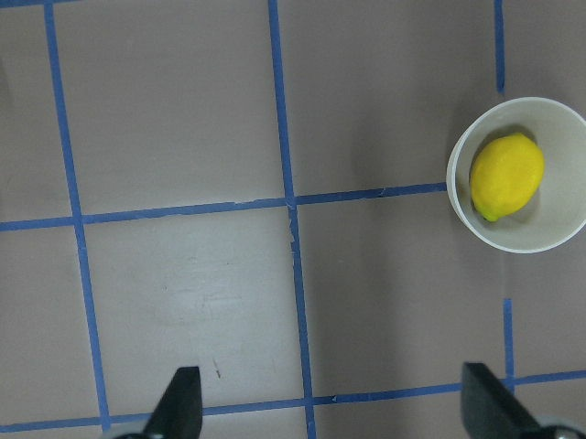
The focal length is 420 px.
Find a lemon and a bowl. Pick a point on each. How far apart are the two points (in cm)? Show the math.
Lemon: pixel (509, 165), depth ≈ 42.1 cm
Bowl: pixel (554, 215), depth ≈ 45.6 cm
Gap across the image ≈ 8.2 cm
Depth gap = 45.6 - 42.1 = 3.5 cm
Straight-line distance = sqrt(gap across the image^2 + depth gap^2) = sqrt(8.2^2 + 3.5^2) = 8.9 cm
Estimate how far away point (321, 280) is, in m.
0.489
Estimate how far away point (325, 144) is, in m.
0.472
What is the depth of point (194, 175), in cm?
47.3
